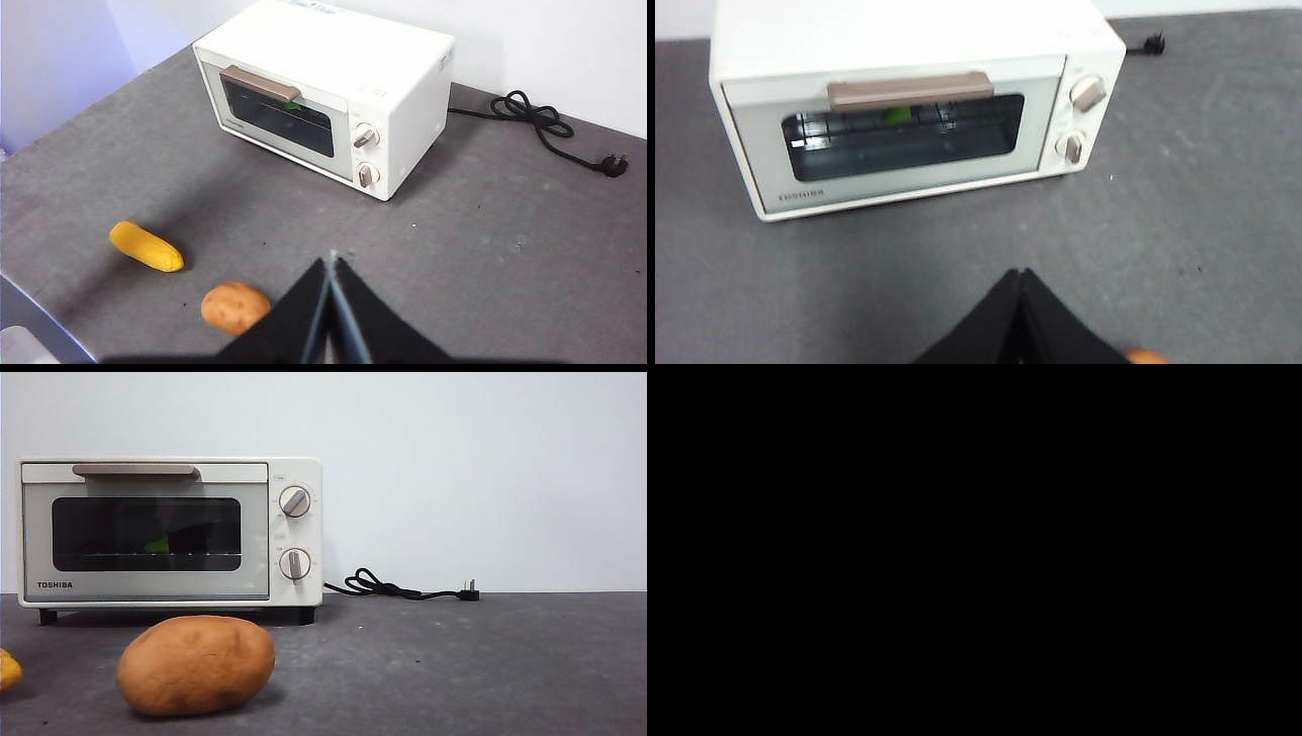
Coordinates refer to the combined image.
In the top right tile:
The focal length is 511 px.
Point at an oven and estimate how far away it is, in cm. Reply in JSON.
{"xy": [909, 22], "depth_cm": 46.6}
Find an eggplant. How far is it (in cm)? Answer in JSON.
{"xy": [899, 117], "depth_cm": 49.0}
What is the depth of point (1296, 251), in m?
0.624
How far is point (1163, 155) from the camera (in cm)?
71.0
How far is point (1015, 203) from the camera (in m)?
0.615
